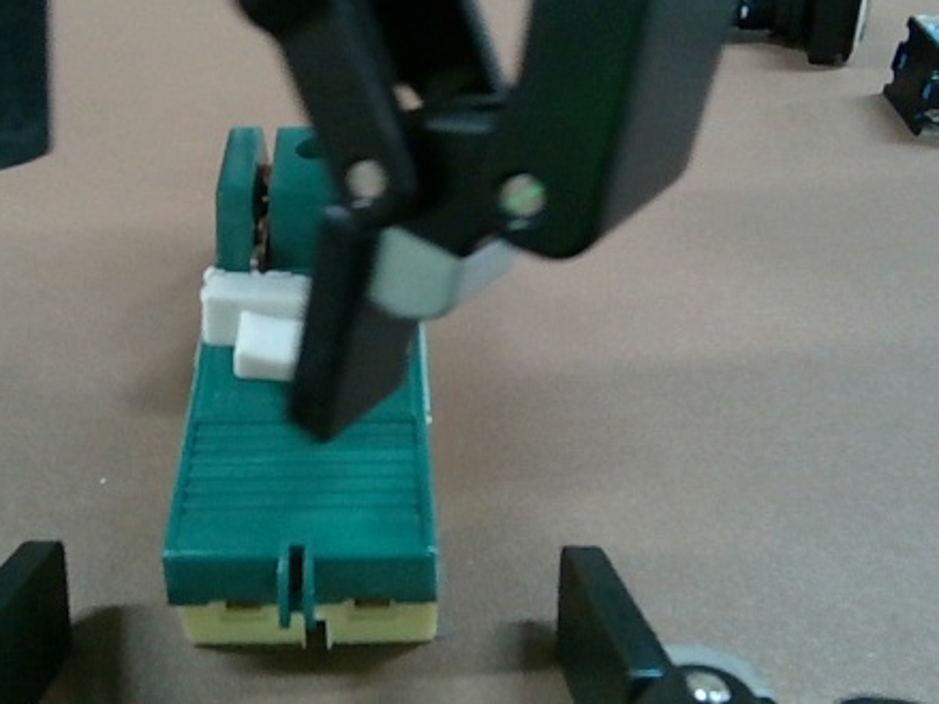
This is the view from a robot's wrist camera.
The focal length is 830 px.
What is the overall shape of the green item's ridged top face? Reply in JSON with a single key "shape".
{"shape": "rectangular"}
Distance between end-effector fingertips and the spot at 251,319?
I'd put it at 6.0 cm.
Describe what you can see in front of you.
A green device with white parts and a pale yellow base sits on a plain brownish surface, partly hidden by a black jointed gripper finger. More black parts show at the left edge and along the bottom, and a couple of dark objects are cut off at the top right.
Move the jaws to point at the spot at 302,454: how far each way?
You'd go 0.1 cm to the left and 3.5 cm up.
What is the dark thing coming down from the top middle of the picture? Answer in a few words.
A black jointed gripper finger
